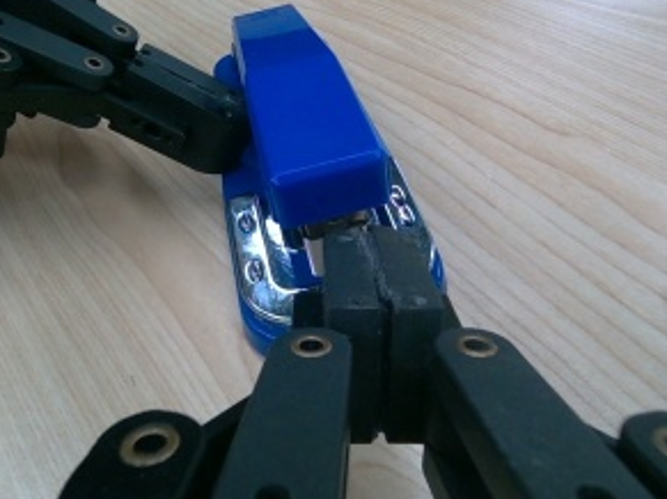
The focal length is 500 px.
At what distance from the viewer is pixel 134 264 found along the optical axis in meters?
0.159

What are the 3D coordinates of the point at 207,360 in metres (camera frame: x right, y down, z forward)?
(-0.035, 0.031, 0.137)

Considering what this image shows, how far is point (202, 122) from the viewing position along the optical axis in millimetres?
144

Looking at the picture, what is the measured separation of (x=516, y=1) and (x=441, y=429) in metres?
0.219

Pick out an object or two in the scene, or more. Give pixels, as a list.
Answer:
- stapler [305, 129]

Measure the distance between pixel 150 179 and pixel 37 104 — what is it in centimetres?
5.5

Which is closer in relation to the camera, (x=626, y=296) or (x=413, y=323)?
(x=413, y=323)

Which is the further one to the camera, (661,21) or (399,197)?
(661,21)

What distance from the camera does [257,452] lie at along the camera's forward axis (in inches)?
2.04

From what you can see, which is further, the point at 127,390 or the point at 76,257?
the point at 76,257

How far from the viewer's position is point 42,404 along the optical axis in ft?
0.441

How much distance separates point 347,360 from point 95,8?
0.134 meters

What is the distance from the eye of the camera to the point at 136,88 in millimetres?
139

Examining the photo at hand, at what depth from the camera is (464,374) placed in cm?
6.4

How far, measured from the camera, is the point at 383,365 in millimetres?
78

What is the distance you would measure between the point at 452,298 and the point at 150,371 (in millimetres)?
87

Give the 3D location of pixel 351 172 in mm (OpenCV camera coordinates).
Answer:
(3, -13, 82)

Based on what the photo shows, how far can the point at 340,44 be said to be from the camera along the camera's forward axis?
218 mm
